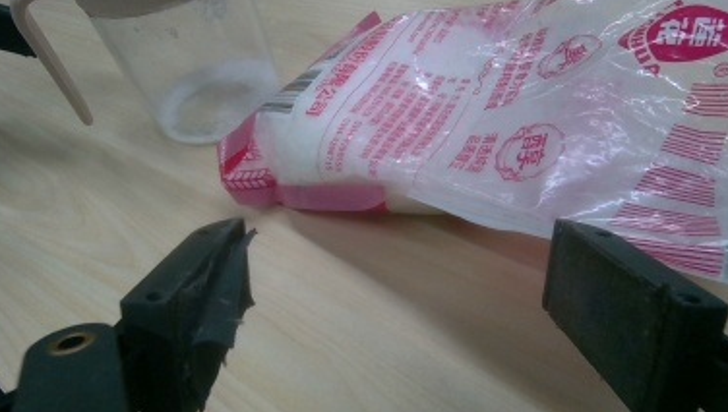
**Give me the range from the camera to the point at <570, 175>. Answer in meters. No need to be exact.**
0.12 m.

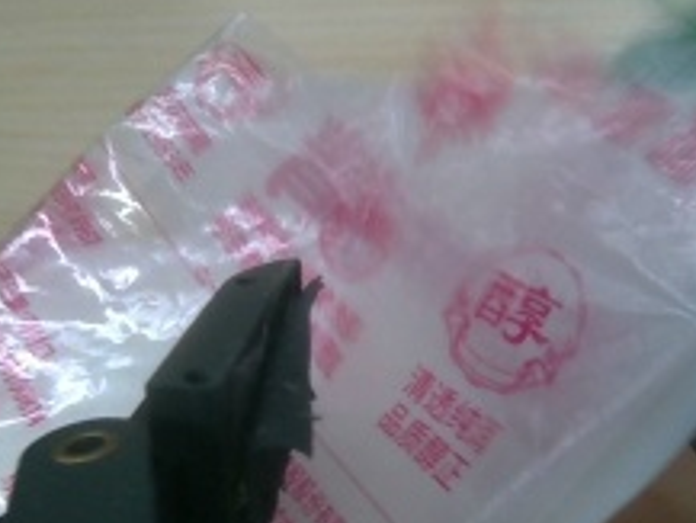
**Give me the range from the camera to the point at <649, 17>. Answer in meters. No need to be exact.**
0.19 m.

